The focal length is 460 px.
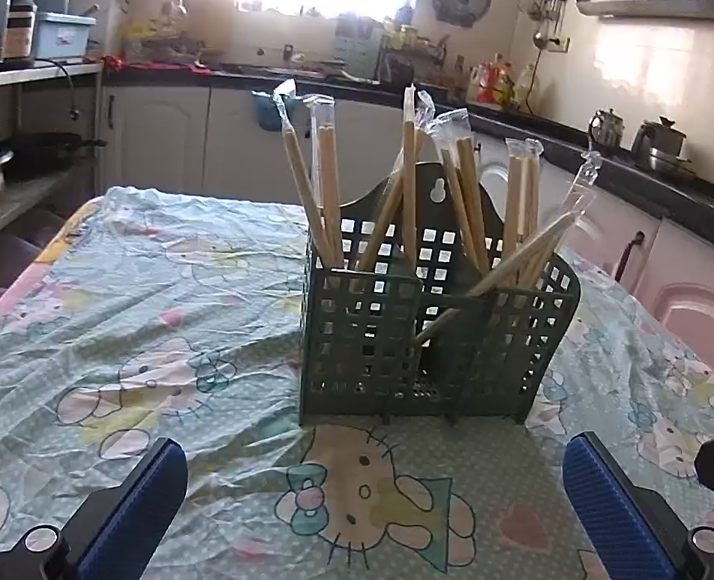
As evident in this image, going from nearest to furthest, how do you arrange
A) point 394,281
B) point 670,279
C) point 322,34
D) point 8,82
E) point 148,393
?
1. point 394,281
2. point 148,393
3. point 670,279
4. point 8,82
5. point 322,34

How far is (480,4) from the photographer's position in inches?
76.95

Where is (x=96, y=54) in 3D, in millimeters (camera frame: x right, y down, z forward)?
(-1047, -963, 1473)

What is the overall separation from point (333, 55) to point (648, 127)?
58.21 inches

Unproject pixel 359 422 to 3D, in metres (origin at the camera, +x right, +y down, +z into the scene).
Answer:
(0.002, 0.088, 0.300)

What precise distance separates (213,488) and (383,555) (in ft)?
0.32

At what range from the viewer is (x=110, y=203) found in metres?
0.57

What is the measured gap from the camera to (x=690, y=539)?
58mm

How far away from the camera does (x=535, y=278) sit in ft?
1.03

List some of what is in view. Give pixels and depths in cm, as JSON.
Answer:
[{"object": "patterned tablecloth", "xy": [190, 322], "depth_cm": 37.0}, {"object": "green utensil basket", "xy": [430, 329], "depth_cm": 28.3}]

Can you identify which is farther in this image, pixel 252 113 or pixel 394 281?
pixel 252 113

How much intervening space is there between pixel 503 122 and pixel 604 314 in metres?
0.78

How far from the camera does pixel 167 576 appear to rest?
6.84 inches

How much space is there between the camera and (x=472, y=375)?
304 mm

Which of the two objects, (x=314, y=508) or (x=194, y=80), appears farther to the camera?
(x=194, y=80)

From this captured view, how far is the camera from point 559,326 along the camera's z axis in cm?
29.4

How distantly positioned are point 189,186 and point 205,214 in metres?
1.18

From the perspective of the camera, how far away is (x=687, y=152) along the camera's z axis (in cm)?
108.4
